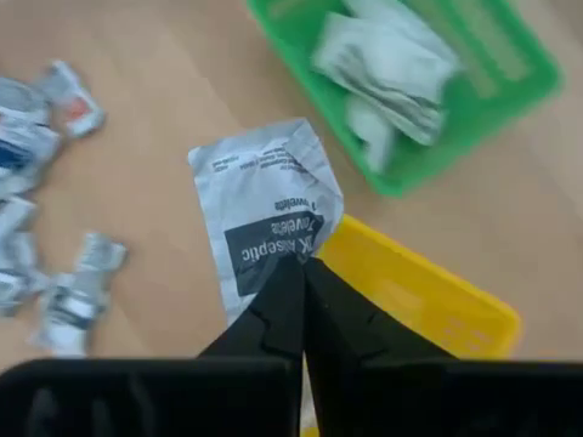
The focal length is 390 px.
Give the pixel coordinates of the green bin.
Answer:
[448, 73]

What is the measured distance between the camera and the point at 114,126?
266 millimetres

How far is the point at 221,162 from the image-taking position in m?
0.114

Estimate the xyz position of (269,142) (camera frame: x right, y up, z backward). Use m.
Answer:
(-0.007, 0.022, -0.114)

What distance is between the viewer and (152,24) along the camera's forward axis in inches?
10.61

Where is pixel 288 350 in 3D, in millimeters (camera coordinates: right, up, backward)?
(-1, -21, -62)

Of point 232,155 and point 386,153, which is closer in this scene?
point 232,155

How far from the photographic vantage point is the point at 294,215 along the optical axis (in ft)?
0.359

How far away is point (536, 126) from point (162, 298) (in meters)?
0.273

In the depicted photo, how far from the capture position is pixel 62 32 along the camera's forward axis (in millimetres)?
268

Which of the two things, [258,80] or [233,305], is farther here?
[258,80]

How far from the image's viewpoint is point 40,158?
256mm

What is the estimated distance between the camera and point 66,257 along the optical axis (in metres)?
0.261

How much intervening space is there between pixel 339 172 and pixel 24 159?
212 millimetres

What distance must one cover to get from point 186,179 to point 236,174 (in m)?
0.163

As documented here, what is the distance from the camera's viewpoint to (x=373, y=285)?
0.257 metres

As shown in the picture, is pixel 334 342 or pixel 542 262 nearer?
pixel 334 342

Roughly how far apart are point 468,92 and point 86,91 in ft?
0.841
